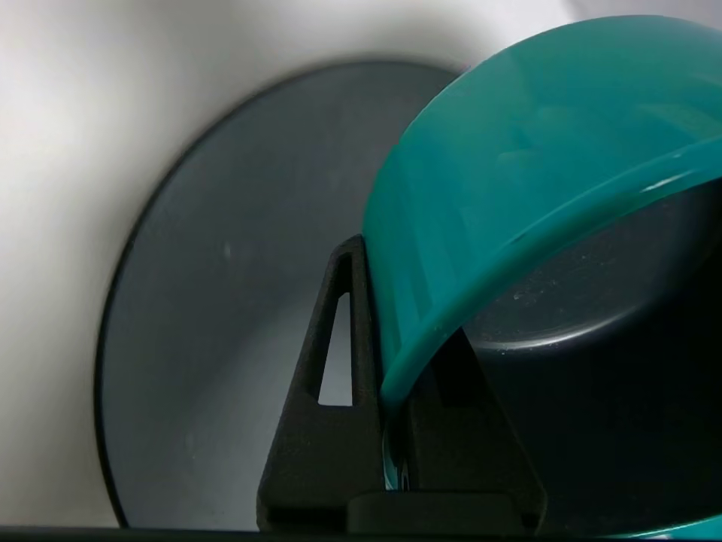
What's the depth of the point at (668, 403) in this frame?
12.1 cm.

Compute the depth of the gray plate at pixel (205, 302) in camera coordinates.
16.7 cm.

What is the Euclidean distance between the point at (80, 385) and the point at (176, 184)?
7.2 cm.

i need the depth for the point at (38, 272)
14.4 cm.

